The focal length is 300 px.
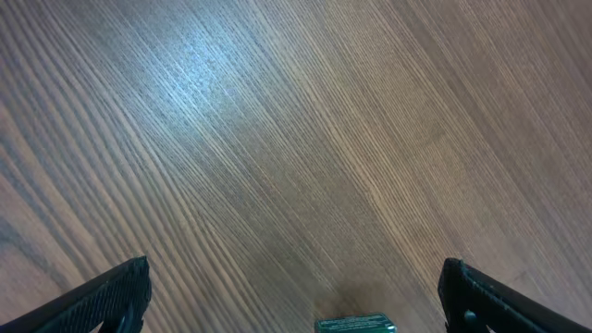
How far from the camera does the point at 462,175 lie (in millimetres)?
290

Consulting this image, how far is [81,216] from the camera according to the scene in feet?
0.72

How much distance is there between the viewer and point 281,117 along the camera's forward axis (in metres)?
0.25

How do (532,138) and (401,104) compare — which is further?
(532,138)

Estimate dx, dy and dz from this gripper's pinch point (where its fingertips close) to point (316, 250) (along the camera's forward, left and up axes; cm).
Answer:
(16.2, -1.8, -3.7)

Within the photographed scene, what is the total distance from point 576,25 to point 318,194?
0.35 m

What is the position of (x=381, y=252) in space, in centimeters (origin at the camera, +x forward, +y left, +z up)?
(26.9, -7.6, -7.6)

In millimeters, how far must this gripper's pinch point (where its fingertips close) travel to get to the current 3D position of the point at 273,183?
158

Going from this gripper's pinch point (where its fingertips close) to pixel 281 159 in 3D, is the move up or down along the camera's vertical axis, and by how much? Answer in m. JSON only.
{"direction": "up", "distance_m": 0.040}

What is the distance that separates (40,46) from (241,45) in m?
0.15

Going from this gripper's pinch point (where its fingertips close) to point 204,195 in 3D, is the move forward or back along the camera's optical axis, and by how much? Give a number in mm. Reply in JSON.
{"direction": "forward", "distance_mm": 144}

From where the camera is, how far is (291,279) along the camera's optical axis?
0.25m

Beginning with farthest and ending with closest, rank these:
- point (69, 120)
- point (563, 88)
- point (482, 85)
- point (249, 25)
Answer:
point (563, 88) → point (482, 85) → point (249, 25) → point (69, 120)

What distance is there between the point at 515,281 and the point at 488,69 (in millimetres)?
216

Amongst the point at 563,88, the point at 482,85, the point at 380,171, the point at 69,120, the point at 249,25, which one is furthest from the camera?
the point at 563,88

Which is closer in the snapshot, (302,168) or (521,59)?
(302,168)

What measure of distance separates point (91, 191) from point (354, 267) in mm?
220

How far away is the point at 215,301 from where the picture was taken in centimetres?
23.8

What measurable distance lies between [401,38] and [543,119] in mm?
180

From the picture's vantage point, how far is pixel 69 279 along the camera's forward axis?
21.8 cm

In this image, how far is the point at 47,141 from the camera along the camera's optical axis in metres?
0.22

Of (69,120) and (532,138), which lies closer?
(69,120)

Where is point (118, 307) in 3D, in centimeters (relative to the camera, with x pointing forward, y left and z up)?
(8.0, 4.8, -3.8)

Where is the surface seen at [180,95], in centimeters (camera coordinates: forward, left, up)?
(23.8, 9.2, 5.7)

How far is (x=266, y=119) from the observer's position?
0.25 m

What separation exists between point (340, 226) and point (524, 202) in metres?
0.20

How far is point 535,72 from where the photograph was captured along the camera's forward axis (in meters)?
0.31
